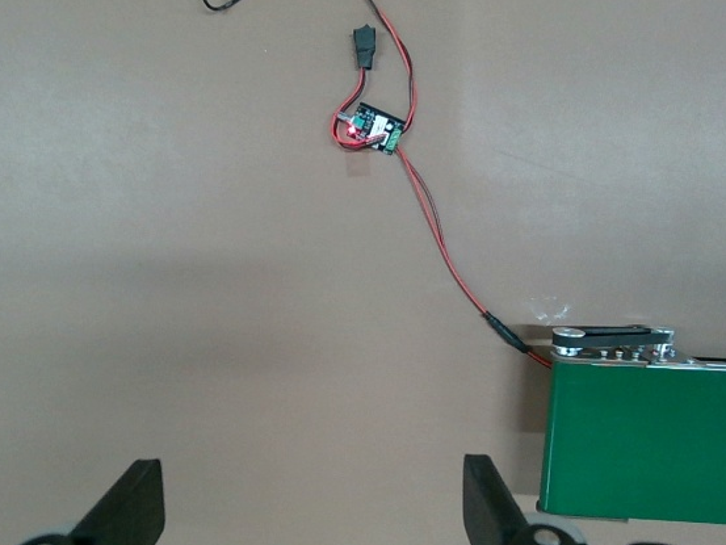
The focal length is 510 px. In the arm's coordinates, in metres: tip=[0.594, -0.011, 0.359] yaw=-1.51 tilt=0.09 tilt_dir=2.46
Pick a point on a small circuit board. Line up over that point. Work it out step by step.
Small circuit board: pixel (372, 122)
Where the gripper would land: (359, 281)
Gap right in the image ≈ 0.016 m
Gap up in the image ≈ 0.157 m
Image right, in the arm's axes = (cos(yaw), sin(yaw)) = (cos(-1.51), sin(-1.51)) = (0.061, -0.998)
Image up, in the arm's axes = (-sin(yaw), cos(yaw)) = (0.998, 0.061)
Move = gap right × image right + gap up × image up = 0.016 × (0.061, -0.998) + 0.157 × (0.998, 0.061) = (0.158, -0.006) m
Target = tip + move = (0.594, -0.011) + (0.158, -0.006) = (0.752, -0.017) m
Length of the move = √(0.158² + (-0.006)²) = 0.158 m
Lined up to begin with (within 0.02 m)? 0.158 ≥ 0.02, so no
